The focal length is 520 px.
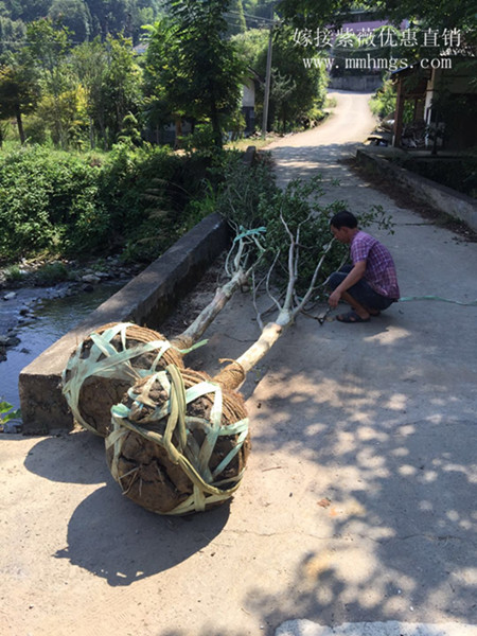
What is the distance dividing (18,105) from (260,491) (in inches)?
1047

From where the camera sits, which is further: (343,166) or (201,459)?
(343,166)

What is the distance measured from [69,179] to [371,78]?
6018cm

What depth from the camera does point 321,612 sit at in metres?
2.10

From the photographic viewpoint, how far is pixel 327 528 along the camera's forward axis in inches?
99.4

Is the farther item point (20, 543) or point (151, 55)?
point (151, 55)

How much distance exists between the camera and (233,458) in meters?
2.52

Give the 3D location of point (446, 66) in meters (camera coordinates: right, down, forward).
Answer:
(6.53, -7.89, 16.41)

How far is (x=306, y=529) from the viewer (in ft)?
8.29

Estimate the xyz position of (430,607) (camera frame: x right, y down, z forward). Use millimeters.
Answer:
(769, 1158, 2092)

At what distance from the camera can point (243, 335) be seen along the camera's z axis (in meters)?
4.83

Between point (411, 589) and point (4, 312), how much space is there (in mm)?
8560

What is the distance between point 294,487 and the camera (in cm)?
283

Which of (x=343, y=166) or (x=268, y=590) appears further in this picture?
(x=343, y=166)

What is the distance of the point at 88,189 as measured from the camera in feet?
46.2

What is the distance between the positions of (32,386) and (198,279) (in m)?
3.27

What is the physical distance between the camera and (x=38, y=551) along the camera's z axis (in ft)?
7.92

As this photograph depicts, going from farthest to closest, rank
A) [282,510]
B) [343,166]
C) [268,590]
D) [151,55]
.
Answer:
[151,55], [343,166], [282,510], [268,590]

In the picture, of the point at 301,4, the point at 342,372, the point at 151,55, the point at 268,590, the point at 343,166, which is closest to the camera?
the point at 268,590

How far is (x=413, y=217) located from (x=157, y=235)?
587 centimetres

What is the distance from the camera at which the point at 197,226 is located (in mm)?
7410

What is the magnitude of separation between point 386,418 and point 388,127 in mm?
28383

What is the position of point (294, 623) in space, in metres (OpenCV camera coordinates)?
(0.22, 1.20, 2.05)
